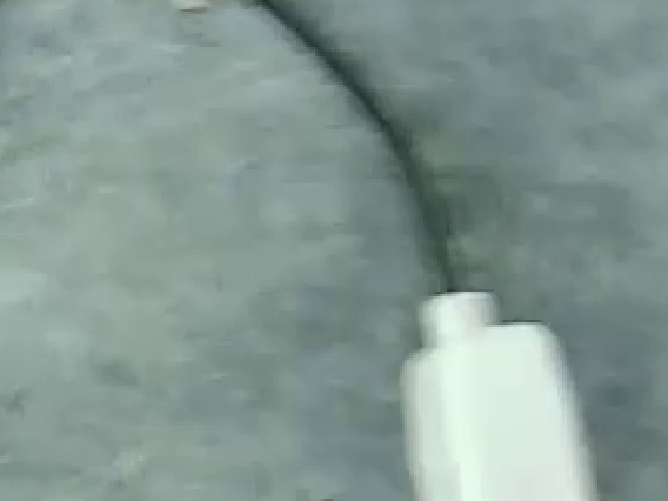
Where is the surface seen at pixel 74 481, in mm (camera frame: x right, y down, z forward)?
(-46, 41, 192)

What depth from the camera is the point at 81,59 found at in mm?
206

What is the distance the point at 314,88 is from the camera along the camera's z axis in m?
0.204

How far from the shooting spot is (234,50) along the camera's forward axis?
205mm

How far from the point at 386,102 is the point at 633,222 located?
0.052 meters

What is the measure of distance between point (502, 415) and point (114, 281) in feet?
0.257

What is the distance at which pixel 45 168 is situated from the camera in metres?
0.203

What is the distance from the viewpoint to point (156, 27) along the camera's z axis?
20.7 cm

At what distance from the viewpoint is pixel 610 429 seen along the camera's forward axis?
0.190 m

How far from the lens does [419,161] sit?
7.89 inches

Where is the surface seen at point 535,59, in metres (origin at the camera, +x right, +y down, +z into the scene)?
(0.038, -0.036, 0.203)

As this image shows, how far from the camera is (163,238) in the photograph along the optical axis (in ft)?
0.654

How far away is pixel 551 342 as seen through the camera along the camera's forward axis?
0.634 ft

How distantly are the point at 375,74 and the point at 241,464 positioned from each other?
0.077 m

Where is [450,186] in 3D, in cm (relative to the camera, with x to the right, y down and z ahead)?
(2.2, -1.2, 19.9)

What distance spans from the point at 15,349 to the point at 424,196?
79 mm

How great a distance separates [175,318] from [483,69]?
74mm

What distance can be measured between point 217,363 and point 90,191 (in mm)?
39
